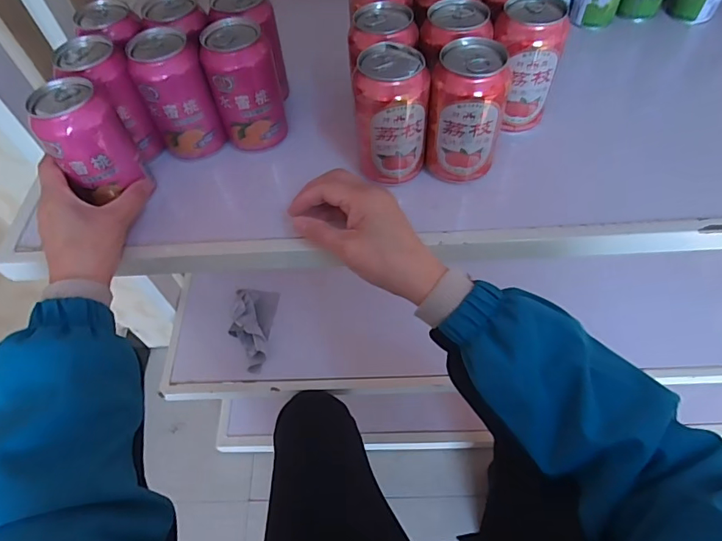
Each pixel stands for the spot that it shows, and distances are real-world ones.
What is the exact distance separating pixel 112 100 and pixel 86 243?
5.94 inches

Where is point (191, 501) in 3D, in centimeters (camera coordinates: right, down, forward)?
(-38.9, 52.9, 105.6)

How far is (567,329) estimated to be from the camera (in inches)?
13.00

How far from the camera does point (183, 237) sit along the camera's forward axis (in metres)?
0.534

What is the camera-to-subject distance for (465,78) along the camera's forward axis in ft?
1.216

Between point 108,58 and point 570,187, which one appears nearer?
point 108,58

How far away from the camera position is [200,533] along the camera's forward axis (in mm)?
1044

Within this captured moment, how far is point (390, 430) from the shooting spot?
1011 mm

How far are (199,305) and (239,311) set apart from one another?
181mm

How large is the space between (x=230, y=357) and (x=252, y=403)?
0.636ft

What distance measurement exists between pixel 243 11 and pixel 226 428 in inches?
34.28

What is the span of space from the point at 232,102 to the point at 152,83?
0.232ft

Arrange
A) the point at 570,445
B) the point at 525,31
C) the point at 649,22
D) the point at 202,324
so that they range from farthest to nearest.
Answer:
1. the point at 202,324
2. the point at 649,22
3. the point at 525,31
4. the point at 570,445

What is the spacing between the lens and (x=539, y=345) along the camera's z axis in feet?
1.068

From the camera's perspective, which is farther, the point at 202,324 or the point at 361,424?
the point at 361,424

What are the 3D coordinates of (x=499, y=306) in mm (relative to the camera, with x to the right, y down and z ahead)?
(102, 27, 343)

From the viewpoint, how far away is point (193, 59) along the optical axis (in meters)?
0.413

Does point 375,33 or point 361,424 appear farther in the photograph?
point 361,424

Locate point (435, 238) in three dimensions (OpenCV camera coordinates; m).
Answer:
(0.066, -0.029, 0.418)

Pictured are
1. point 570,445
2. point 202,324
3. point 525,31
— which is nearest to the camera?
point 570,445

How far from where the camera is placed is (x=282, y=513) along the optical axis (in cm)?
57.8

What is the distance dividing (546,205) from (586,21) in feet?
1.457

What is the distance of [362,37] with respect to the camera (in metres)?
0.417
